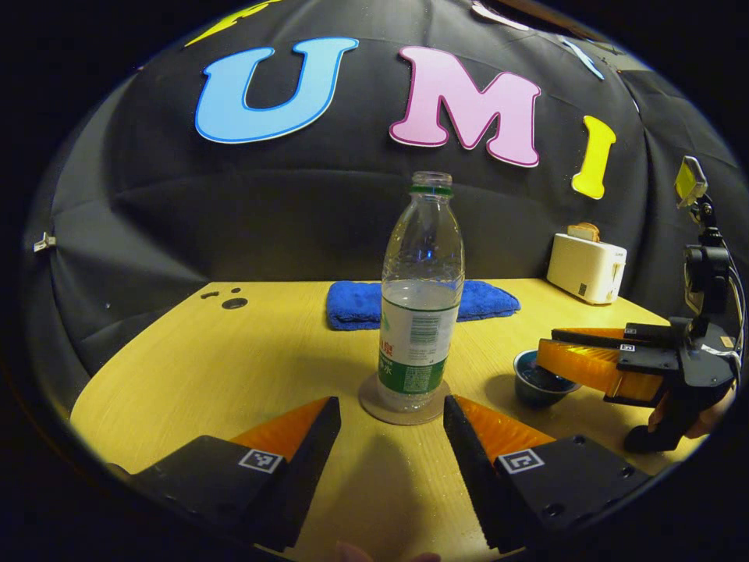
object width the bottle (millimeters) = 55
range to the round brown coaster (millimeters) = 203
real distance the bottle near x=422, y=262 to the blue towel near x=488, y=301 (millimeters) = 324
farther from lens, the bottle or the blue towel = blue towel
